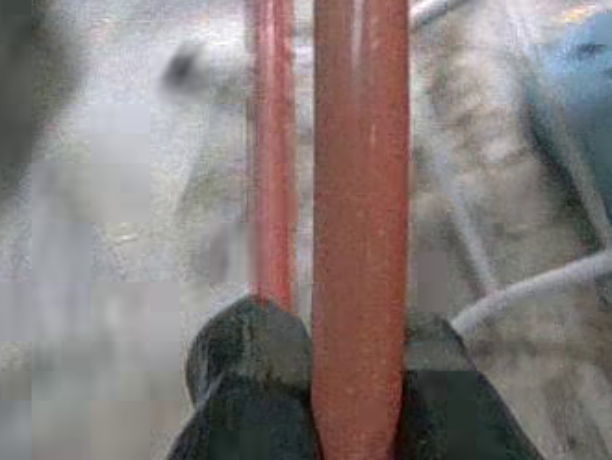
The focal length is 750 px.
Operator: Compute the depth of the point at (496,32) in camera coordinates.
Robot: 112.9 cm
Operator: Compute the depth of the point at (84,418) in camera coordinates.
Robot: 76.4 cm
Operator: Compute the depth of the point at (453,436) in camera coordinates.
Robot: 6.3 cm
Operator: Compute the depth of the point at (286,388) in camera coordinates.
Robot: 7.2 cm
